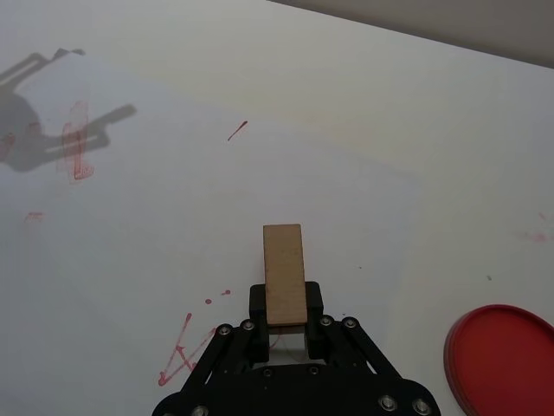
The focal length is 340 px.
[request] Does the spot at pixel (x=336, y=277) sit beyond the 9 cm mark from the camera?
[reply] yes
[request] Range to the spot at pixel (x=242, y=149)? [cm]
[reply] roughly 21.5 cm
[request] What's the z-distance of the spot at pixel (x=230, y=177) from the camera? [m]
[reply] roughly 0.206 m
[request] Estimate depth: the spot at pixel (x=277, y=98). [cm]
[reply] roughly 23.6 cm
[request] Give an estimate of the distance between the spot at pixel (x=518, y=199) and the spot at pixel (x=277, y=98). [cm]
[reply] roughly 16.8 cm
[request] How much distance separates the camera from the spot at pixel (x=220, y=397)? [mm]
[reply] roughly 99 mm
